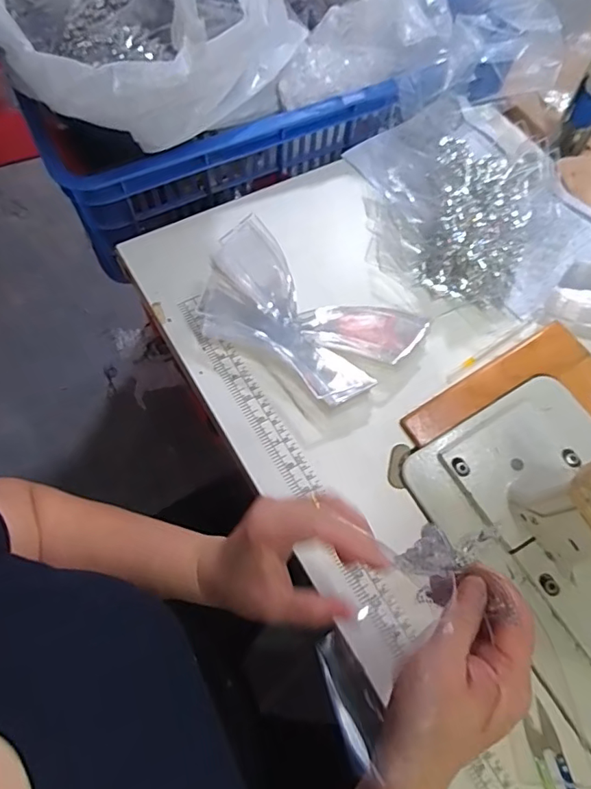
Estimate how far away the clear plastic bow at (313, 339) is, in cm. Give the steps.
Edge pixels: (219, 240), (409, 355)
Actual span ≈ 21.8 cm
Span in pixels = √((409 - 219)² + (355 - 240)²) = 222 px
Focal length ≈ 530 px
Distance = focal length · actual span / span in pixels = 530 · 21.8 / 222 = 52.0 cm
